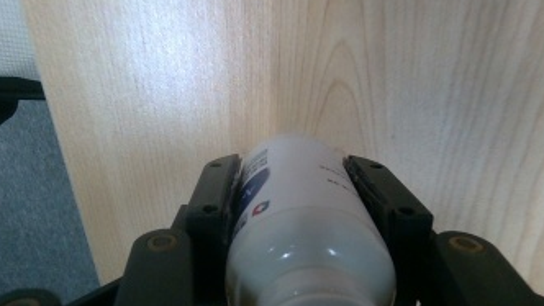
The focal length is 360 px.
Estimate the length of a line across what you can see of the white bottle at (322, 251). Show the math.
Real span ≈ 3.1 cm
Endpoints: (230, 251), (387, 251)
Apparent span = 387 - 230 = 157 px
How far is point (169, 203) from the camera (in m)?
0.174
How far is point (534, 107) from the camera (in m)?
0.146
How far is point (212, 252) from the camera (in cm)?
7.7
